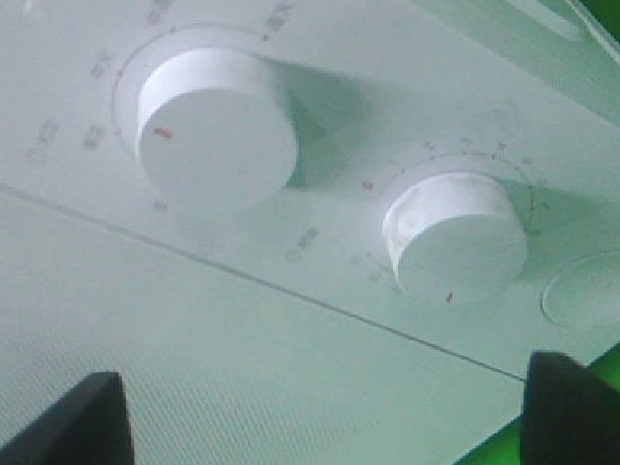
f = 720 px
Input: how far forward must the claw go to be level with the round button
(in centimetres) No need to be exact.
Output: 10 centimetres
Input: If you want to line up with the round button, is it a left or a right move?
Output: Right
